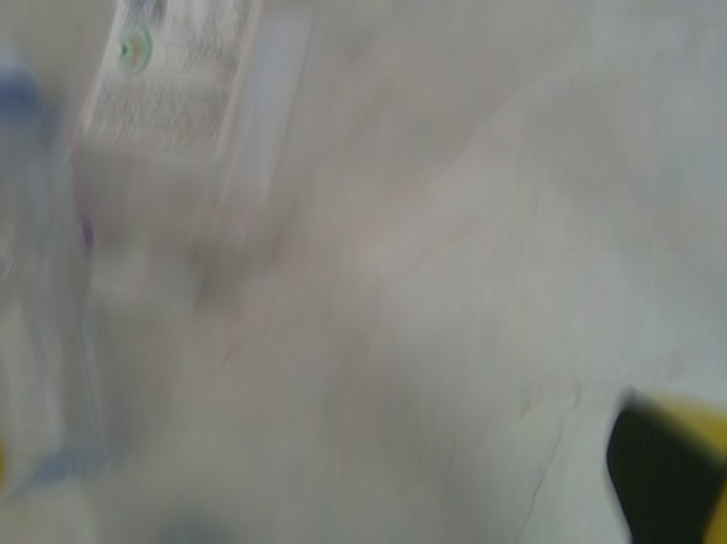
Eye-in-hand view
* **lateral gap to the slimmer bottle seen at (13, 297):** left by 11 centimeters
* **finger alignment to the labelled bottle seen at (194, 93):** left by 4 centimeters, then up by 1 centimeter
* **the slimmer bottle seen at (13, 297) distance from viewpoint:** 22 centimeters
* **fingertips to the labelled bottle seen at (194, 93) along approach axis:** 15 centimeters
